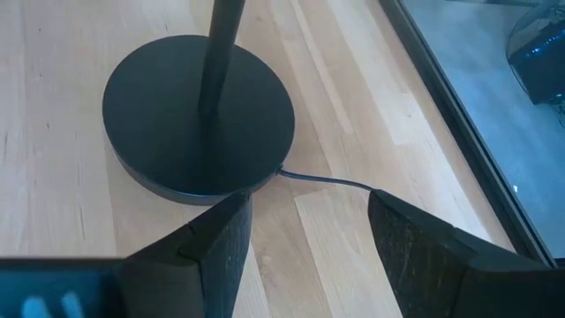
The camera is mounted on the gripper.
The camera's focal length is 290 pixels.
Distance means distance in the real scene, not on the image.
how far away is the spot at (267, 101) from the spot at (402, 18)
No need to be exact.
288 millimeters

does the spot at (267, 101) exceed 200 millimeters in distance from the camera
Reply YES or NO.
YES

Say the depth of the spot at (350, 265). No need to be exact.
247 millimeters

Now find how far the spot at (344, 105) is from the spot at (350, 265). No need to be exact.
170 millimeters

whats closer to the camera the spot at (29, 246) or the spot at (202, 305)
the spot at (202, 305)

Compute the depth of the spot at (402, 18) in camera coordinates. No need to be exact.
415 millimeters

